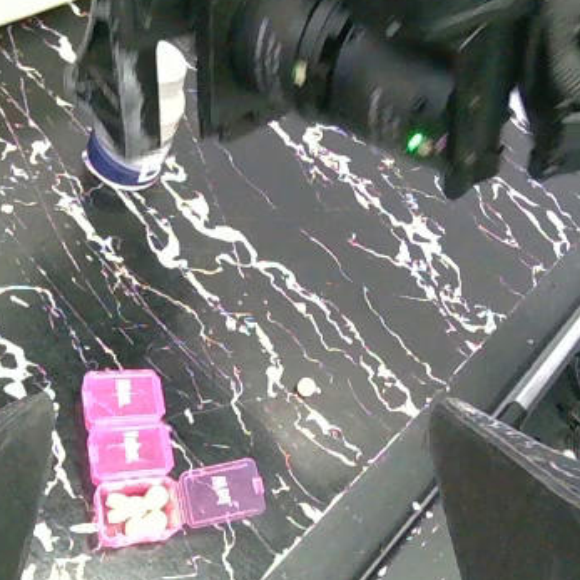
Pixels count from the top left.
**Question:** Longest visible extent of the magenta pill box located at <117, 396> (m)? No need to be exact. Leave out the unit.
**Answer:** 0.04

